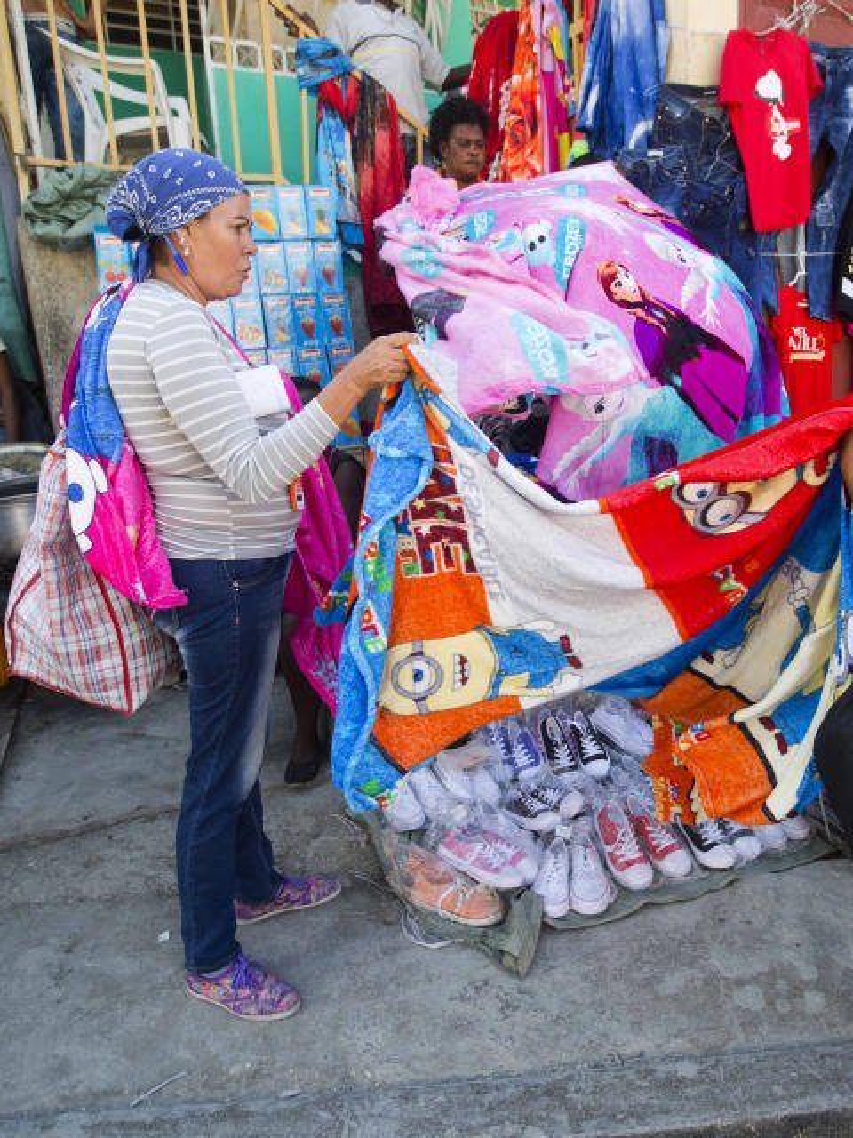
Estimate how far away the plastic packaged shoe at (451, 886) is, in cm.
264.6
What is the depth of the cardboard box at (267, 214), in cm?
463.3
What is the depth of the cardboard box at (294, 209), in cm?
469.5
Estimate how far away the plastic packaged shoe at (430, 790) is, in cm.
286.5
